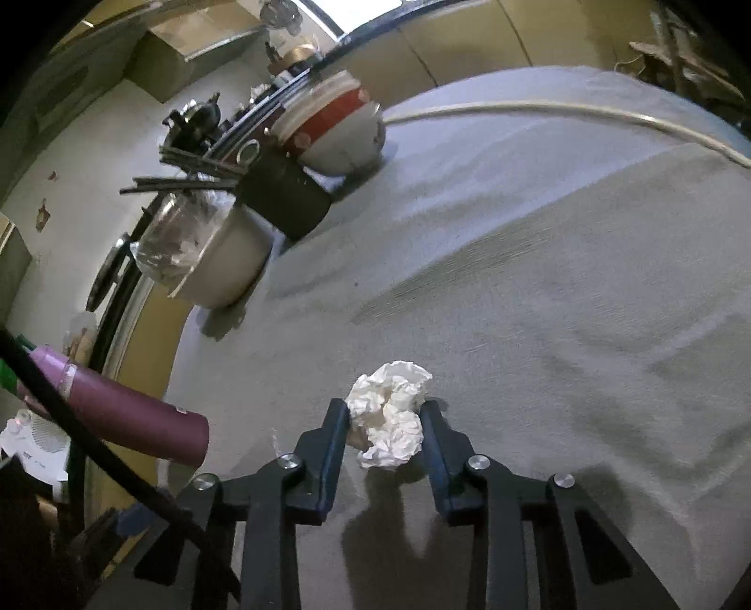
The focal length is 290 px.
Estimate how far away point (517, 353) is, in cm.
12.7
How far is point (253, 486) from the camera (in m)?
0.067
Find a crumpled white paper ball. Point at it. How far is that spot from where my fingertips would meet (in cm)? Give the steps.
Where the fingertips would meet: pixel (382, 410), depth ~ 12.9 cm
Crumpled white paper ball: pixel (389, 415), depth ~ 11.9 cm
Forward = object depth - fingertip depth = 11.9 - 12.9 = -1.0 cm
Right of the fingertips ~ 0.3 cm
Down from the fingertips ~ -0.1 cm
Total distance = sqrt(forward**2 + right**2 + down**2) = sqrt((-1.0)**2 + 0.3**2 + (-0.1)**2) = 1.0 cm
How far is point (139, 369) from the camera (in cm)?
41.3
